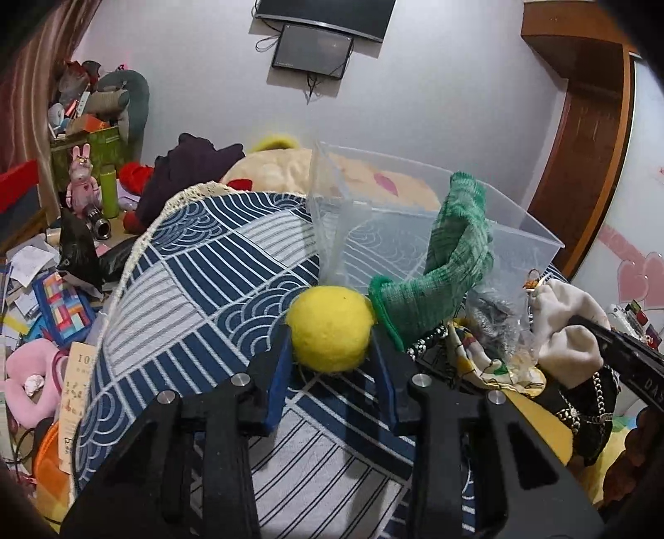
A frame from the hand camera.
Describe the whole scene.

A black gripper reaches over a blue and white patterned cloth toward a round yellow object, with a clear bin and assorted fabric items just beyond it. The room around it is cluttered, with toys and papers piled on the left. A dark screen hangs on the pale back wall, and a brown wooden doorway stands to the right.

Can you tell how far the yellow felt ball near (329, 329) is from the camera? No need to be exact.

11 cm

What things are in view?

In view are a yellow ball, a green knitted item, a clear plastic bin, a patterned blue and white cloth, a pink bunny figure, a wall-mounted screen and a wooden door frame.

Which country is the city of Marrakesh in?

Marrakesh is in Morocco.

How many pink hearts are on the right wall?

There are two pink hearts on the right.

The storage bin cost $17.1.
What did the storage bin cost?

$17.1

